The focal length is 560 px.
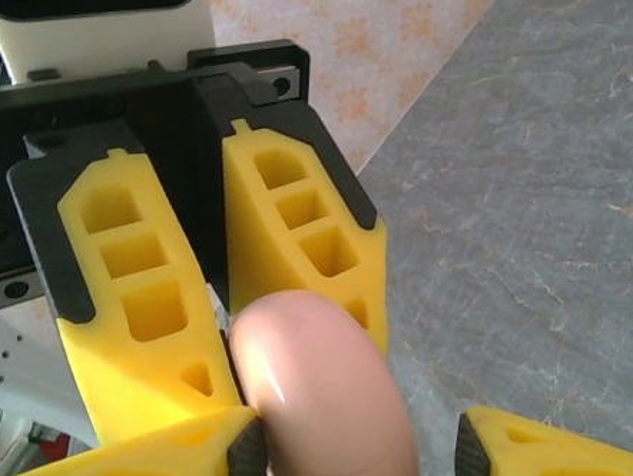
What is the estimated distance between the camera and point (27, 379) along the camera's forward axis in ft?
1.57

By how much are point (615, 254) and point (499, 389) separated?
5.20 inches

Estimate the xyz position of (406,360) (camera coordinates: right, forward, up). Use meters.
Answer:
(0.083, 0.517, -0.113)

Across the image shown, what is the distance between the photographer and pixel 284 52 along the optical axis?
16.3 centimetres

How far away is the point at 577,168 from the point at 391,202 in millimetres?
242

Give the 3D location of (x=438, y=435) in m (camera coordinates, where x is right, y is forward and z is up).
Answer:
(0.099, 0.447, -0.158)

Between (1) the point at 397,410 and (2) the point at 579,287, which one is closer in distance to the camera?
(1) the point at 397,410

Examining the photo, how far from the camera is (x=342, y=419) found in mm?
85

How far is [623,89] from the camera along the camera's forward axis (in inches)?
17.82

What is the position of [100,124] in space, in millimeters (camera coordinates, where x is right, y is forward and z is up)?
(-47, 126, 25)

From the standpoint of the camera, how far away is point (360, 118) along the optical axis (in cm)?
80.5

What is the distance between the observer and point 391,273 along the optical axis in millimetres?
595

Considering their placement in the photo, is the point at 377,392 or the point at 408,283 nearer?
the point at 377,392

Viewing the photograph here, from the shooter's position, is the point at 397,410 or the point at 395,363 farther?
the point at 395,363

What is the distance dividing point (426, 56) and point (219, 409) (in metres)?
0.77

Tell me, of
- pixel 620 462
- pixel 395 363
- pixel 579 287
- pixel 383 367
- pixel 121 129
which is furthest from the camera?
pixel 395 363

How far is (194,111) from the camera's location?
0.14 metres

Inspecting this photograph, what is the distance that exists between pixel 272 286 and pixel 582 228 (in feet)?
1.22

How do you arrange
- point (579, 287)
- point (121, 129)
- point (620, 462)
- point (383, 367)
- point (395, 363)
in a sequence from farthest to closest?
1. point (395, 363)
2. point (579, 287)
3. point (121, 129)
4. point (383, 367)
5. point (620, 462)

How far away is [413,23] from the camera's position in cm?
75.3

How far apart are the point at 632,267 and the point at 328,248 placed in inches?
13.21

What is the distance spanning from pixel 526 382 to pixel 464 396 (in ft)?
0.19

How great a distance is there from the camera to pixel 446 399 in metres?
0.46
